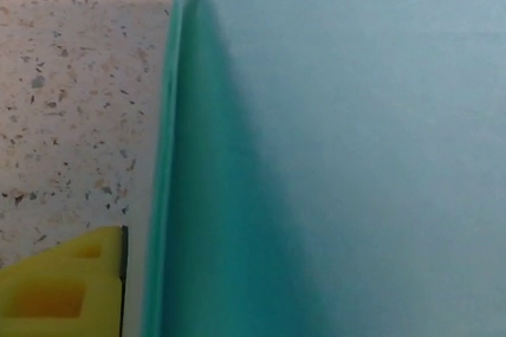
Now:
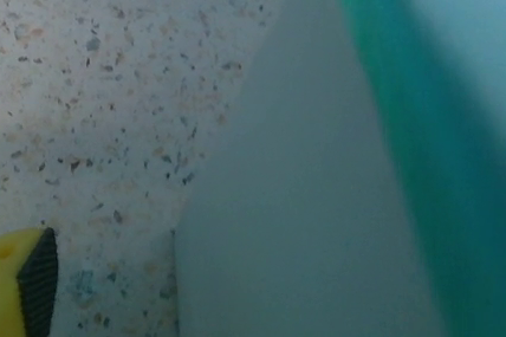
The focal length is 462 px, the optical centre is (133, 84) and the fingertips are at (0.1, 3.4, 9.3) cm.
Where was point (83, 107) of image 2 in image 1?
[27, 142]
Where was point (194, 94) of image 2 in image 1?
[133, 127]
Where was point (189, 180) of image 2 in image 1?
[128, 209]
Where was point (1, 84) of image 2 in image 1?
out of view
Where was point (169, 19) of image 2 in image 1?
[110, 57]
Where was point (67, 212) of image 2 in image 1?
[11, 244]
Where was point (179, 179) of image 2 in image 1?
[118, 209]
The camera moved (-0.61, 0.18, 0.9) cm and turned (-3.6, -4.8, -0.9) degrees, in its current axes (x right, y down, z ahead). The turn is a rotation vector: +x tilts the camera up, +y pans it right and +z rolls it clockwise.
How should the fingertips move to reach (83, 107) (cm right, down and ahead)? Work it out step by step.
Same point in image 1: (27, 142)
Lens distortion: small
Corrected for the turn = (27, 142) rotated by (3.6, 4.8, 0.9) degrees = (67, 111)
Disparity in x = 67 - 83 = -16 px
Pixels from centre = 67 - 133 = -66 px
Depth = (focal length · move right - pixels from centre · move ahead) / disparity = (462 · (-0.61) - (-66) · 0.9) / (-16) = (-281.82 - (-59.4)) / (-16) = -222.42 / (-16) = 13.9 cm
Right of the camera = (x - centre x) · depth / focal length = (83 - 133) · 13.9 / 462 = -1.5 cm
Down from the camera = (y - centre y) · depth / focal length = (107 - 84) · 13.9 / 462 = 0.7 cm
Offset = (right, down, depth) - fingertips = (-1.5, 0.7, 13.9) - (0.1, 3.4, 9.3) = (-1.6, -2.7, 4.6) cm
Between the fingers? no
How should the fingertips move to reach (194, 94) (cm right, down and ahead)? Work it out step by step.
Same point in image 1: (133, 127)
Lens distortion: small
Corrected for the turn = (133, 127) rotated by (3.6, 4.8, 0.9) degrees = (171, 98)
Disparity in x = 171 - 194 = -23 px
Pixels from centre = 171 - 133 = 38 px
Depth = (focal length · move right - pixels from centre · move ahead) / disparity = (462 · (-0.61) - 38 · 0.9) / (-23) = (-281.82 - 34.2) / (-23) = -316.02 / (-23) = 13.7 cm
Right of the camera = (x - centre x) · depth / focal length = (194 - 133) · 13.7 / 462 = 1.8 cm
Down from the camera = (y - centre y) · depth / focal length = (94 - 84) · 13.7 / 462 = 0.3 cm
Offset = (right, down, depth) - fingertips = (1.8, 0.3, 13.7) - (0.1, 3.4, 9.3) = (1.7, -3.1, 4.4) cm
Between the fingers? no
